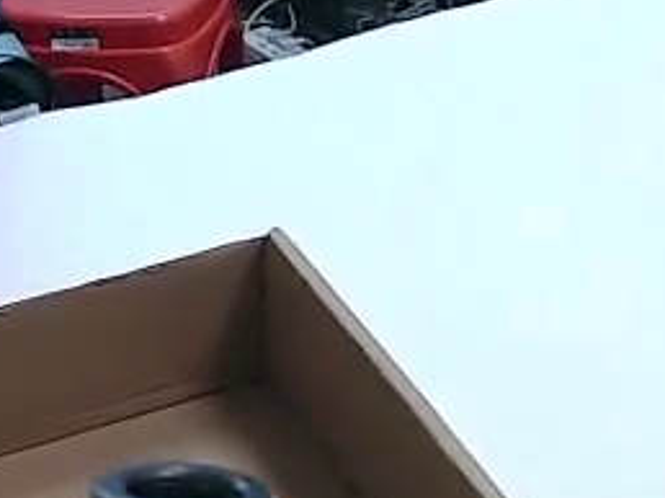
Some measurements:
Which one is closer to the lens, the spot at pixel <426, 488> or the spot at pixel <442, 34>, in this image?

The spot at pixel <426, 488>.

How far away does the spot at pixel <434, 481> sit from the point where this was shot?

251 mm.

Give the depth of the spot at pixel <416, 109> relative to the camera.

469 mm.

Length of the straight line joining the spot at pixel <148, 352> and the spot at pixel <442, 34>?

262 mm.

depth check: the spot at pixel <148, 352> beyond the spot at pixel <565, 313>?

No.

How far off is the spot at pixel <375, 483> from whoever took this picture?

282 mm.

